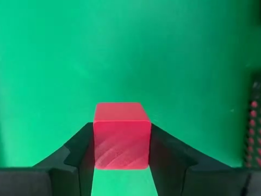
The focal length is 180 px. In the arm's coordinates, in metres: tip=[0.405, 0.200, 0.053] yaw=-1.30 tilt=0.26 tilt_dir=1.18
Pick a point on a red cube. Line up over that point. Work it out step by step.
Red cube: pixel (122, 135)
Going straight down, the gripper lands at: (123, 130)
Offset right in the picture: about 0.002 m
Offset up in the picture: about 0.006 m (as if seen from straight overhead; perspective puts the point's pixel below the landing spot)
Picture right, in the arm's axes = (cos(yaw), sin(yaw)) = (cos(-1.30), sin(-1.30)) = (0.267, -0.964)
Picture up, in the arm's axes = (-sin(yaw), cos(yaw)) = (0.964, 0.267)
Move = offset right * picture right + offset up * picture up = 0.002 * (0.267, -0.964) + 0.006 * (0.964, 0.267) = (0.006, 0.000) m
New position = tip + move = (0.405, 0.200) + (0.006, 0.000) = (0.411, 0.200) m
Distance to move = sqrt(0.006^2 + 0.000^2) = 0.006 m
Lined up before moving (within 0.02 m)? 0.006 < 0.02, so yes
